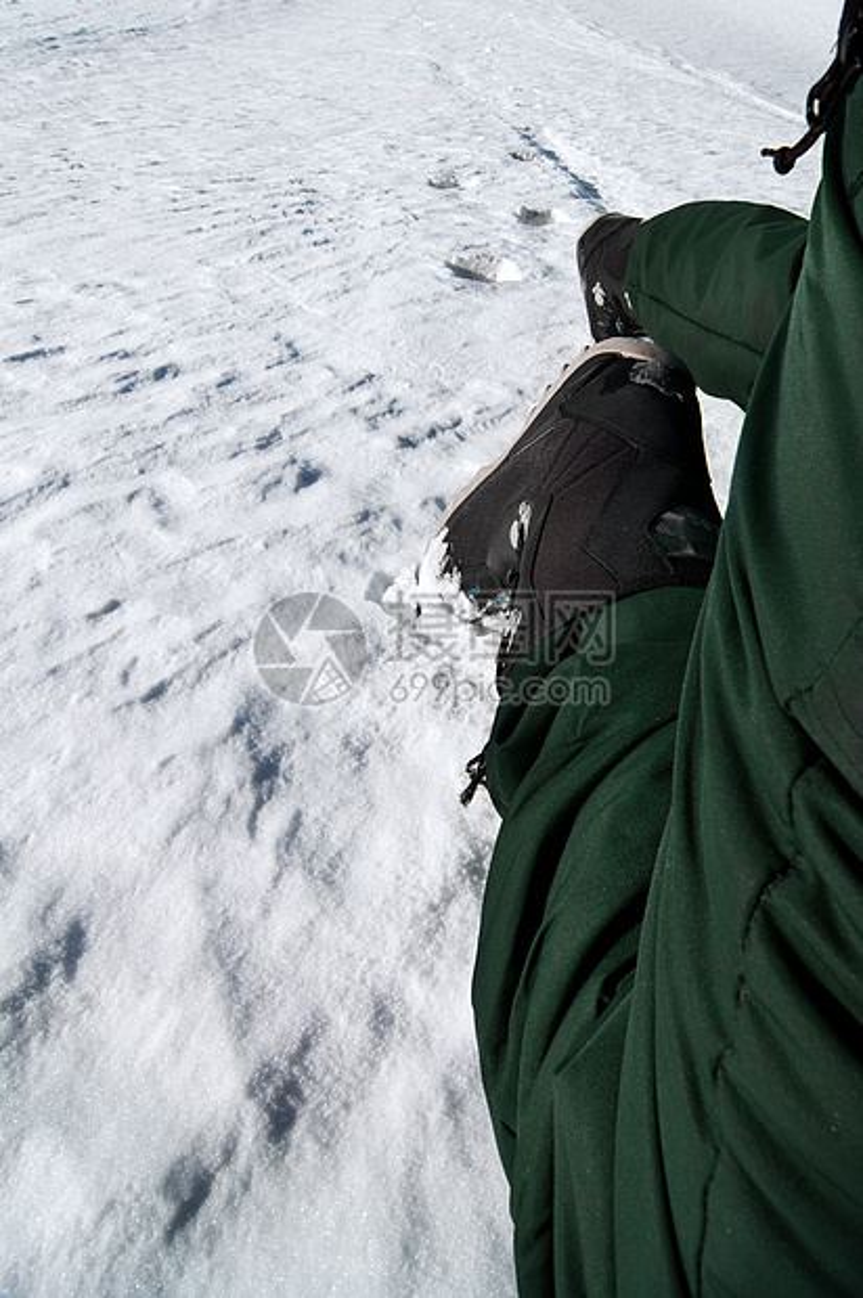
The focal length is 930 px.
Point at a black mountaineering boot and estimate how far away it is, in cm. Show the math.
Location: (585, 503)
Edges: (480, 616), (690, 377)
Span in the image = √((690 − 480)² + (616 − 377)²) = 318 px
True span ≈ 22.1 cm
Distance from the camera = focal length × true span ÷ span in the image = 930 × 22.1 ÷ 318 = 64.6 cm
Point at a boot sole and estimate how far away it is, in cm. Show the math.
Location: (549, 396)
Edges: (426, 547), (650, 340)
Span in the image = √((650 − 426)² + (547 − 340)²) = 305 px
True span ≈ 24.0 cm
Distance from the camera = focal length × true span ÷ span in the image = 930 × 24.0 ÷ 305 = 73.2 cm
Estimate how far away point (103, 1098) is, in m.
0.502
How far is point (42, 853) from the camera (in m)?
0.606
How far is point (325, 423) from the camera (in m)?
1.084
